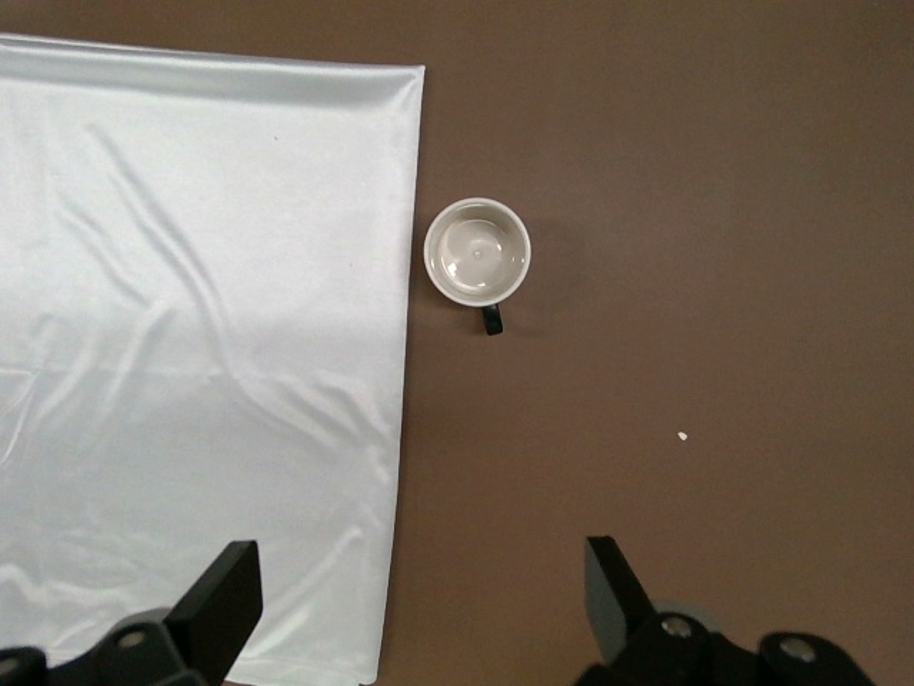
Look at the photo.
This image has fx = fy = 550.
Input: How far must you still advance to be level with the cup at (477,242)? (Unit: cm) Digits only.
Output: 41.8
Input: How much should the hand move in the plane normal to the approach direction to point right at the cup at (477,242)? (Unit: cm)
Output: right: 3.2 / up: 11.7
